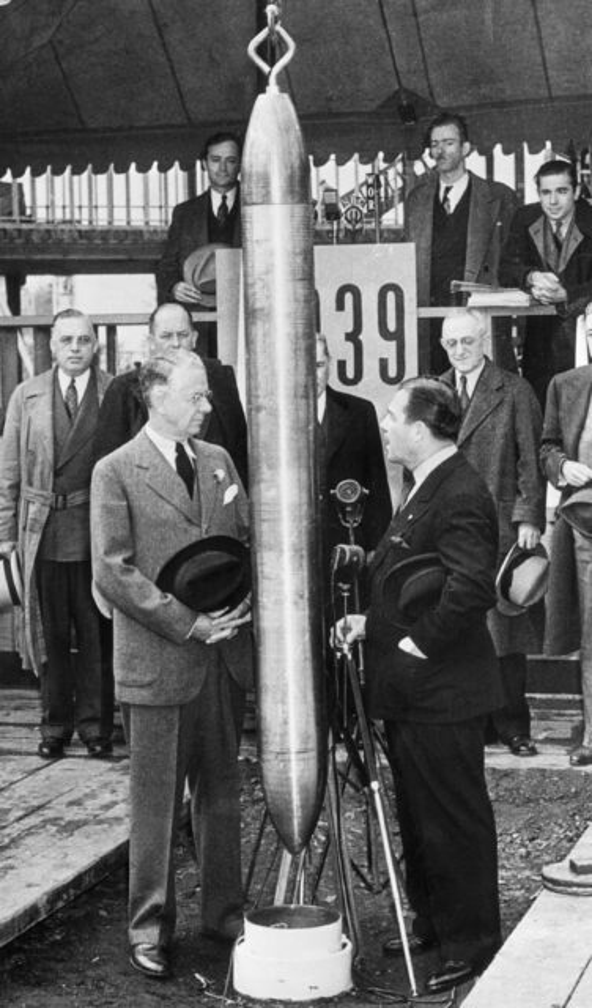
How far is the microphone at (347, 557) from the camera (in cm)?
582.8
